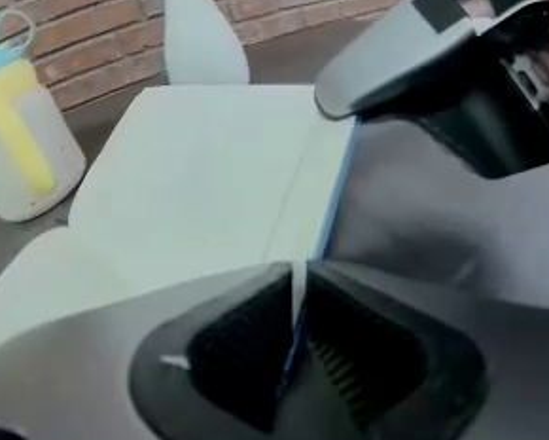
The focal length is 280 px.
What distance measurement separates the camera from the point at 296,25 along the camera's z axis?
0.578 meters

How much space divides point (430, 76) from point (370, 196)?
11.1 centimetres

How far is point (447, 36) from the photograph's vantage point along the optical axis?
0.075 metres

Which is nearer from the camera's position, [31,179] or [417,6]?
[417,6]

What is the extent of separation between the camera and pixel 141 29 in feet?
1.500

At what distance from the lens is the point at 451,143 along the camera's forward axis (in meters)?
0.121

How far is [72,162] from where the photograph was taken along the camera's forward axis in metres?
0.274

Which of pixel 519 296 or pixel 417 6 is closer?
pixel 417 6

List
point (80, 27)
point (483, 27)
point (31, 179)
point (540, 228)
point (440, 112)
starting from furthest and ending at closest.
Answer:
point (80, 27) > point (31, 179) > point (540, 228) > point (440, 112) > point (483, 27)

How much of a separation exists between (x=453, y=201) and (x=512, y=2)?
134 millimetres

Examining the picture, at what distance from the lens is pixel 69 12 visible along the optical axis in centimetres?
38.1

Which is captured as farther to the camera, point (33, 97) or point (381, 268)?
point (33, 97)

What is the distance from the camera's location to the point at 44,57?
414mm

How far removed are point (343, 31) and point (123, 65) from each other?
1.587 ft

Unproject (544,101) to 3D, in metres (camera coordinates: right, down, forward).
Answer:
(0.120, -0.043, 0.088)

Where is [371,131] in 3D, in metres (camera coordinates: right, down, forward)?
(0.091, -0.079, 0.247)

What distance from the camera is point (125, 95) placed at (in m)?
0.483

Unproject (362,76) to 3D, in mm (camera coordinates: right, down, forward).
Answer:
(37, -58, 104)

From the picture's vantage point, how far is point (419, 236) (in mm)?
166

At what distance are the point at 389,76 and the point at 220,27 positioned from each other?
26.7cm

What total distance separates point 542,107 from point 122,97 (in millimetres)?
595

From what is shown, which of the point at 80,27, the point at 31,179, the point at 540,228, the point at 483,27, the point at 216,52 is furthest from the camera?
the point at 80,27

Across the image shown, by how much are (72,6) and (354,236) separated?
0.619 metres
